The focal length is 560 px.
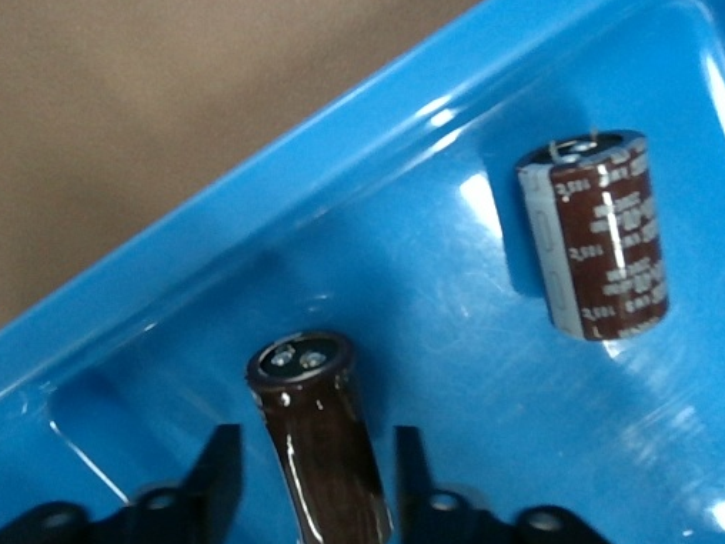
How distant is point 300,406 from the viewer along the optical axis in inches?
5.34

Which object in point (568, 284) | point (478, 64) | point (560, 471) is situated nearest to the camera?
point (478, 64)

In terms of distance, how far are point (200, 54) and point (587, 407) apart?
0.154m

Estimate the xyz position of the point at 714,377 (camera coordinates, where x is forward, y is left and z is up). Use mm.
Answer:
(177, -112, -34)

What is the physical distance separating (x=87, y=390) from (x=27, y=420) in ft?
0.055

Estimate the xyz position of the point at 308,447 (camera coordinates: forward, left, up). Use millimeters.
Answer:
(139, 13, -44)

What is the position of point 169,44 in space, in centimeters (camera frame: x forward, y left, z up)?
(13.5, 4.8, 5.6)

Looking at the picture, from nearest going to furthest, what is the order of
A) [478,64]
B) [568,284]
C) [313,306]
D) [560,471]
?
[478,64] → [568,284] → [313,306] → [560,471]

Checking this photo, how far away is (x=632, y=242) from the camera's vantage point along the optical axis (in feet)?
0.424

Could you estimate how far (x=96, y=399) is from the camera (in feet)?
0.529

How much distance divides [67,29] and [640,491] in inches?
8.73

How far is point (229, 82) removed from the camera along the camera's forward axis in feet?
0.456

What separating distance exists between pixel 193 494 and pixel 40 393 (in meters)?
0.059

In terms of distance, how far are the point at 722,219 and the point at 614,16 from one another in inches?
2.75

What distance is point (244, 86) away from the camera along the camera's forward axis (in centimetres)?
14.0

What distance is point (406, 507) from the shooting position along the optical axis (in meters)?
0.124

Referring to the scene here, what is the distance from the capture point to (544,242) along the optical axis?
137 mm

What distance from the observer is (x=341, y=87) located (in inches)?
5.58

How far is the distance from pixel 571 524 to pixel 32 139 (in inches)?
6.05

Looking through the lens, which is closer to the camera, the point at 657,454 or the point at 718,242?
the point at 718,242

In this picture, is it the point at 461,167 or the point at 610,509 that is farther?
the point at 610,509

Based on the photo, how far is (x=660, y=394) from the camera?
17.8 cm

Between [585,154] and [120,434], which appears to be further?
[120,434]
